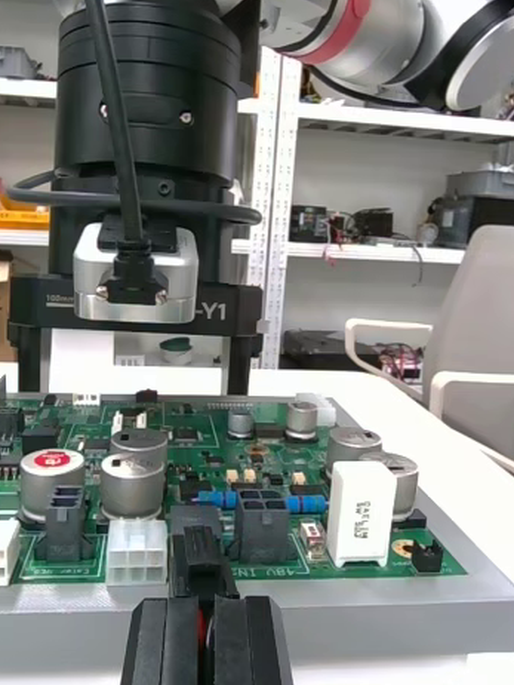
What distance separates point (141, 527) from the camera? (Unit: mm) Tell me briefly. -> Approximately 141 mm.
Distance of point (126, 418) from the lens? (Unit: mm) Answer in a sentence. -> The camera is 249 mm from point (126, 418).
which is nearer, point (18, 595) or point (491, 114)
Tell me briefly. -> Should be point (18, 595).
